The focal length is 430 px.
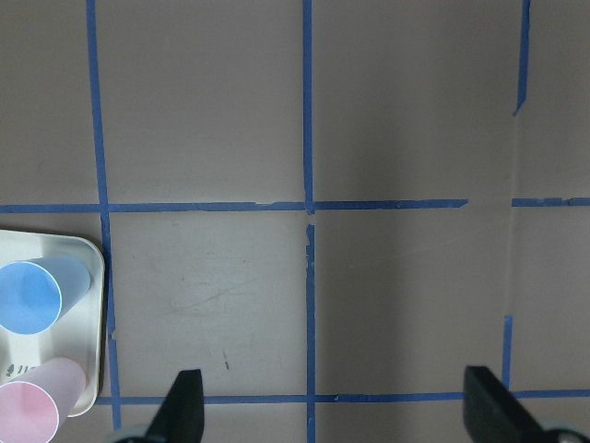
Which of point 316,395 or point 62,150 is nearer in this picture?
point 62,150

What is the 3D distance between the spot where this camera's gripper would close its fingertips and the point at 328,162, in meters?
0.357

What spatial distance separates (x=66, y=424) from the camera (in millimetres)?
530

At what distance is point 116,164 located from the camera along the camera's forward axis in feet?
1.613

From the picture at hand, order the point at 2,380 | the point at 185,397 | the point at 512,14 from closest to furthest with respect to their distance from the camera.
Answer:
1. the point at 185,397
2. the point at 512,14
3. the point at 2,380

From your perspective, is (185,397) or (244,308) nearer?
(185,397)

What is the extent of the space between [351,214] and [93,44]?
348 mm

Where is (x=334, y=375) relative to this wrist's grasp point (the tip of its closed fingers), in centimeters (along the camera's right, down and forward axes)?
(3.1, 13.2, 36.5)

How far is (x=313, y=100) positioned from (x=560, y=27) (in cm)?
28.9

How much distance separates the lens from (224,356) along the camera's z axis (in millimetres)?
521

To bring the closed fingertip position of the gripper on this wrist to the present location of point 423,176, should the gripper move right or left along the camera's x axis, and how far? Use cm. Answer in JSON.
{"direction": "right", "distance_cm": 13.3}

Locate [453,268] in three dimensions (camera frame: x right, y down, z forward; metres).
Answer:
(0.185, 0.057, 0.511)

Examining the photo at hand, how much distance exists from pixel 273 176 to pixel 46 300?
0.296 m

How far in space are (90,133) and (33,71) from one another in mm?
91

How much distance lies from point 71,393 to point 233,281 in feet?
0.708

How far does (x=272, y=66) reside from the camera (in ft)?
1.573

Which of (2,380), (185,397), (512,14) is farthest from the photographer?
(2,380)

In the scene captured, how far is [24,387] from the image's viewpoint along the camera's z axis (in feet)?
1.469

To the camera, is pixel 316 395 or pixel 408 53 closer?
pixel 408 53

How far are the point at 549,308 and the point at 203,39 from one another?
51.8 centimetres

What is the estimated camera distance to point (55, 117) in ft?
1.588

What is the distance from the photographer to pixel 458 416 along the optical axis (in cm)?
53.5

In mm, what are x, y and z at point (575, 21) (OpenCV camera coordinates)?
(312, -224, 477)

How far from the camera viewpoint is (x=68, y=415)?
47.1cm

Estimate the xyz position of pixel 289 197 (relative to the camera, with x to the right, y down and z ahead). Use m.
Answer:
(-0.012, -0.028, 0.498)

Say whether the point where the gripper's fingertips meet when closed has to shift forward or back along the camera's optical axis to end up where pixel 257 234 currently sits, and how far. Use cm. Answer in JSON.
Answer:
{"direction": "forward", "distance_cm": 34.3}

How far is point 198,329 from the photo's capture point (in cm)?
51.7
